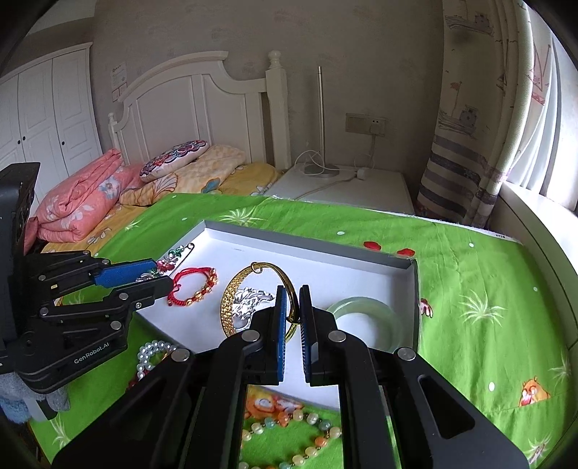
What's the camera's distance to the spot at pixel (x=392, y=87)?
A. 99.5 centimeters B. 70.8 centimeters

B

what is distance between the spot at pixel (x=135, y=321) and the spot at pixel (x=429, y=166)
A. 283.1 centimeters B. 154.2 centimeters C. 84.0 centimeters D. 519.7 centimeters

C

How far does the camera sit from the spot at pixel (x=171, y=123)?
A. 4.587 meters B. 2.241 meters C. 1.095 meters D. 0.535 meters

C

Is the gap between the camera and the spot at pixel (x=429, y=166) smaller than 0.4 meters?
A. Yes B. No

B

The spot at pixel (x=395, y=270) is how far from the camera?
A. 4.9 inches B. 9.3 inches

B

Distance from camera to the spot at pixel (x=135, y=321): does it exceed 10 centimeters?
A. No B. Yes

B

